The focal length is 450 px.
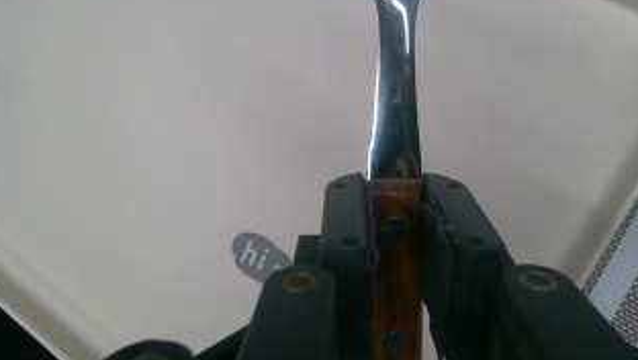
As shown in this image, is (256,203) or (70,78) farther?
(70,78)

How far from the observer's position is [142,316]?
0.213 meters

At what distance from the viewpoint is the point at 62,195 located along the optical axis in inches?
9.24

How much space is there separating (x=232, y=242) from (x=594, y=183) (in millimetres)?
157

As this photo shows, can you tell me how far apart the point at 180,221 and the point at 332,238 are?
15.6 centimetres

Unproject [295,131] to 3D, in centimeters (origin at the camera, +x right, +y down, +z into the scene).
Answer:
(-1.0, -2.2, 20.8)

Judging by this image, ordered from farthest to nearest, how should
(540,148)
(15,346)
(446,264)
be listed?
(15,346), (540,148), (446,264)

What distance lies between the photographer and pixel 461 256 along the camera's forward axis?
0.071m

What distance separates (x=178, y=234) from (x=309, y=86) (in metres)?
0.093

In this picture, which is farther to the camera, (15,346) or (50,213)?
(15,346)

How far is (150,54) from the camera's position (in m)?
0.235

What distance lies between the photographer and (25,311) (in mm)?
222

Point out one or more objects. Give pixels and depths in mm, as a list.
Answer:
- fork (393,93): 92 mm

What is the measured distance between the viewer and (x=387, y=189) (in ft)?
0.296

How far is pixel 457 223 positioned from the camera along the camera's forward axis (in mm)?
78

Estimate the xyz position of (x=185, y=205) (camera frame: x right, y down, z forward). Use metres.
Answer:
(-0.063, 0.012, 0.216)

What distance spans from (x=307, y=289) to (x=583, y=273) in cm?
13.9

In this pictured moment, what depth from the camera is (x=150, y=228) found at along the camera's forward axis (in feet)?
0.719
